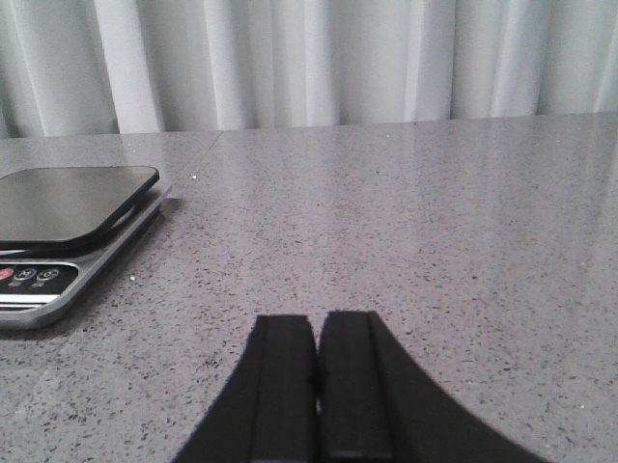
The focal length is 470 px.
Question: Compute the depth of point (x=461, y=394) in camera coordinates. [inches]
Answer: 8.8 inches or so.

Question: What distance is point (x=284, y=186) from the camera at (inches)?
Answer: Approximately 18.7 inches.

Question: I'm trying to tell which is farther from the camera, point (x=614, y=109) or point (x=480, y=361).
Answer: It's point (x=614, y=109).

